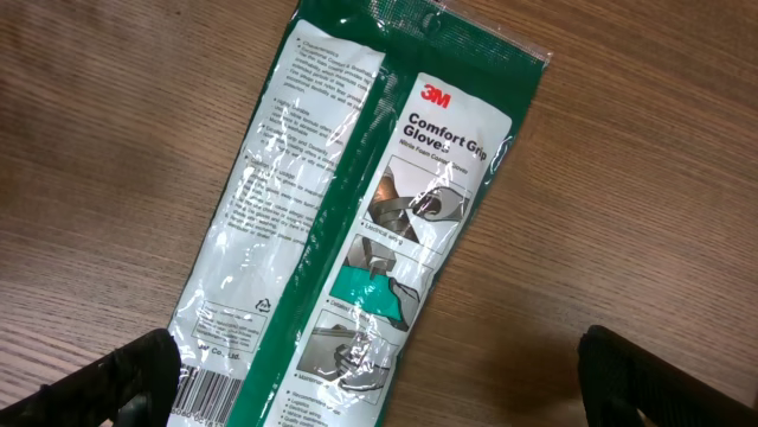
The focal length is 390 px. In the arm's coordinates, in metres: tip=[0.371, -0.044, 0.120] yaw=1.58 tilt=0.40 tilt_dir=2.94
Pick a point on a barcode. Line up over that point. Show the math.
Barcode: at (209, 390)
Going straight down, the gripper lands at: (360, 260)
Error right in the image ≈ -0.084 m
Error up in the image ≈ -0.074 m
Image right, in the arm's axes = (cos(yaw), sin(yaw)) = (cos(1.58), sin(1.58)) = (-0.009, 1.000)
Image up, in the arm's axes = (-sin(yaw), cos(yaw)) = (-1.000, -0.009)
Move = error right × image right + error up × image up = -0.084 × (-0.009, 1.000) + (-0.074) × (-1.000, -0.009) = (0.075, -0.083) m
Target = tip + move = (0.371, -0.044) + (0.075, -0.083) = (0.446, -0.127) m
Length of the move = √(0.075² + (-0.083)²) = 0.112 m
Lined up to begin with (within 0.02 m)? 0.112 ≥ 0.02, so no
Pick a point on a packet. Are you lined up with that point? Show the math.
Packet: at (398, 90)
Going straight down, the gripper lands at: (360, 260)
Error right in the image ≈ 0.020 m
Error up in the image ≈ 0.093 m
Image right, in the arm's axes = (cos(yaw), sin(yaw)) = (cos(1.58), sin(1.58)) = (-0.009, 1.000)
Image up, in the arm's axes = (-sin(yaw), cos(yaw)) = (-1.000, -0.009)
Move = error right × image right + error up × image up = 0.020 × (-0.009, 1.000) + 0.093 × (-1.000, -0.009) = (-0.093, 0.019) m
Target = tip + move = (0.371, -0.044) + (-0.093, 0.019) = (0.278, -0.025) m
Length of the move = √((-0.093)² + 0.019²) = 0.095 m
Lined up (within 0.02 m)? 0.095 ≥ 0.02, so no
